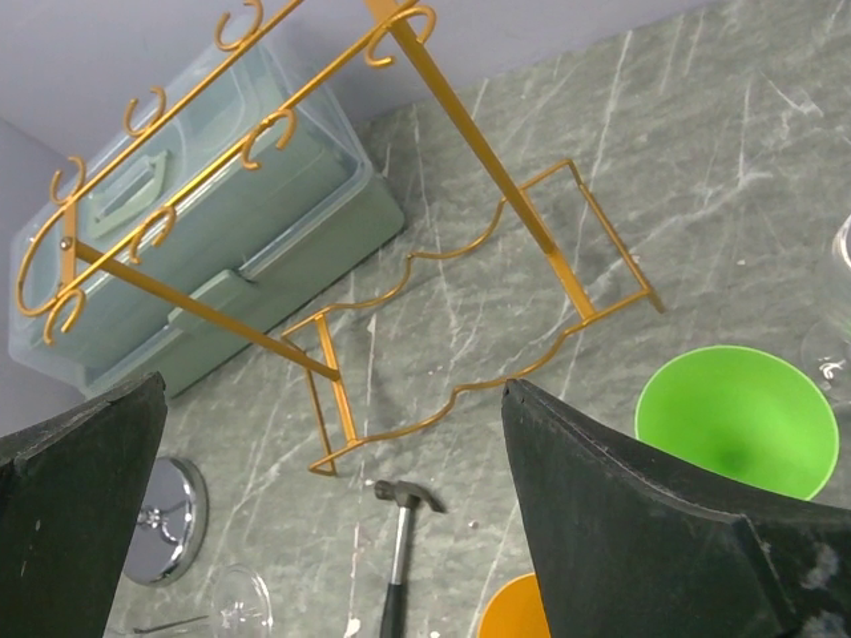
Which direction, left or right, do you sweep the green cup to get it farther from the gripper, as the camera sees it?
Right
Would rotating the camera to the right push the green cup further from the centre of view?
No
